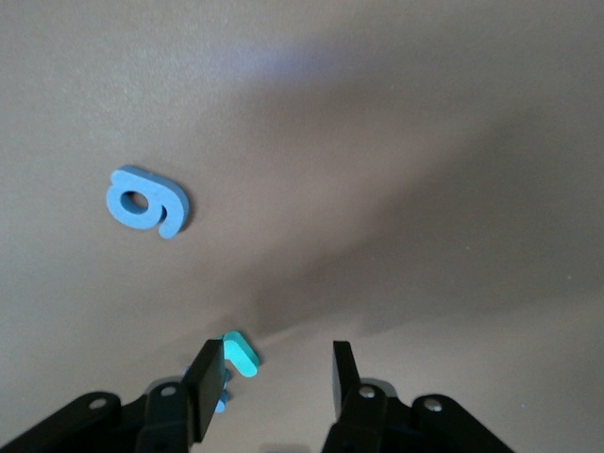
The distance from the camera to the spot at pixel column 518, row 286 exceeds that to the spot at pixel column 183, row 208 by 2.3 centimetres.
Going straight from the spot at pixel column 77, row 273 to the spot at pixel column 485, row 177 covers 19.2 centimetres.
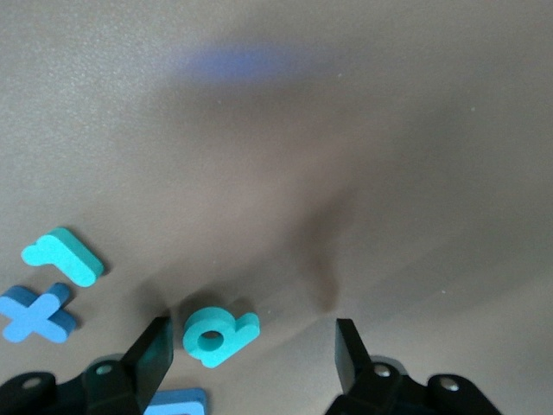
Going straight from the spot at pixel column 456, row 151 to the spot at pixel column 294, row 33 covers 7.9 centimetres.
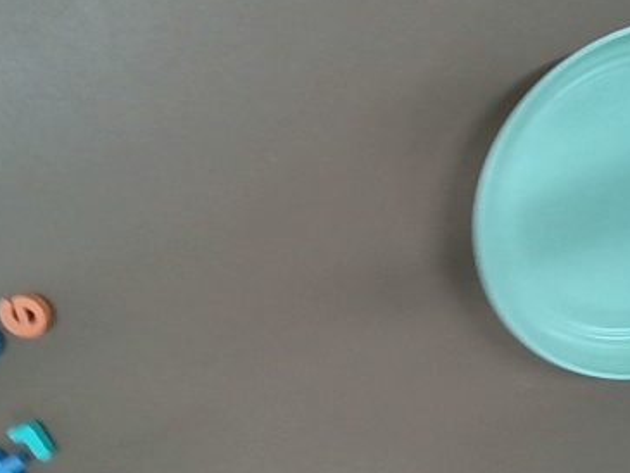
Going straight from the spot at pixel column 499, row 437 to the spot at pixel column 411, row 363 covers 8.1 centimetres.
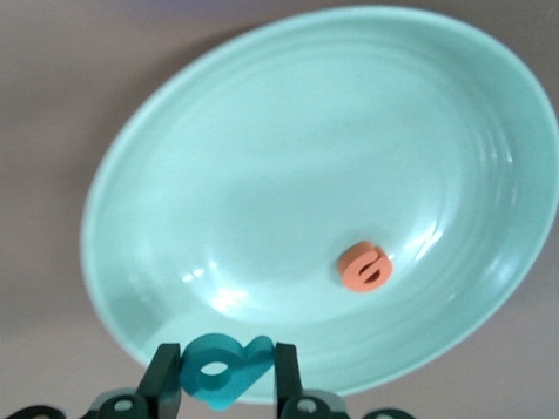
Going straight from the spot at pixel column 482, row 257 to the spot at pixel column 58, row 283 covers 20.2 centimetres.
